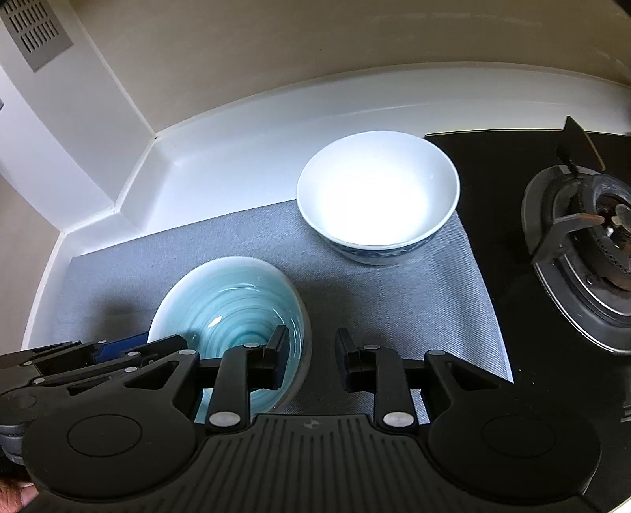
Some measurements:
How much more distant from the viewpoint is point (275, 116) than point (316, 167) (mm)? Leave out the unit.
134
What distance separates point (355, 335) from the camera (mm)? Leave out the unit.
205
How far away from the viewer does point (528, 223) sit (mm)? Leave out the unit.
206
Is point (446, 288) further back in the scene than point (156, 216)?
no
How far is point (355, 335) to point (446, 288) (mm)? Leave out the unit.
75
